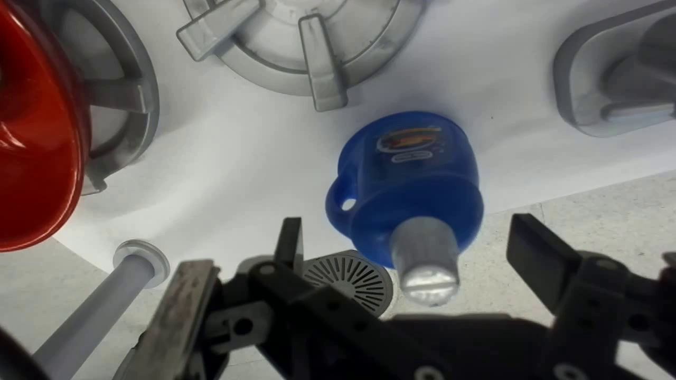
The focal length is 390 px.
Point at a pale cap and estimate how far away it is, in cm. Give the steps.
Location: (426, 261)
Opposite edges: (414, 217), (439, 306)
Size in pixels = √((439 − 414)² + (306 − 217)²) = 92 px
Actual size ≈ 3.1 cm
Distance from the camera = focal length × actual size / size in pixels = 390 × 3.1 / 92 = 13.1 cm
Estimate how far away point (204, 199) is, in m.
0.270
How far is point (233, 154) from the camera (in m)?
0.250
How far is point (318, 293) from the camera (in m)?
0.095
